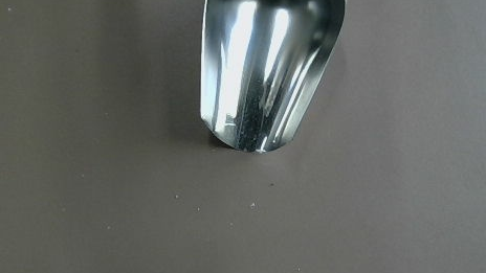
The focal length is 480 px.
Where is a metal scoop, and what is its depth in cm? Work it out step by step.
Pixel: (273, 15)
Endpoints: (203, 25), (333, 43)
Apparent size = √((333 − 203)² + (43 − 25)²) = 131 px
Physical size ≈ 9.1 cm
Depth = focal length × physical size / apparent size = 480 × 9.1 / 131 = 33.3 cm
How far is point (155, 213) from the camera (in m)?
0.355
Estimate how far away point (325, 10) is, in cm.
33.6
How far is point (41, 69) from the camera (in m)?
0.371
